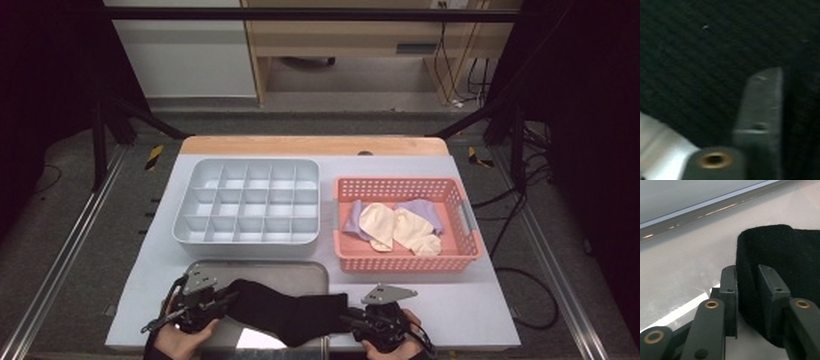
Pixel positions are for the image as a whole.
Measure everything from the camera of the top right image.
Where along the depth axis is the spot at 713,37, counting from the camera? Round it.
11 cm
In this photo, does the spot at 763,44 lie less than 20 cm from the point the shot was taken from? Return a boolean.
True
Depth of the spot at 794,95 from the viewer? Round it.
9 cm
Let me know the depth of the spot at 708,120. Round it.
10 cm
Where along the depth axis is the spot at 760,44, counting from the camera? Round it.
10 cm
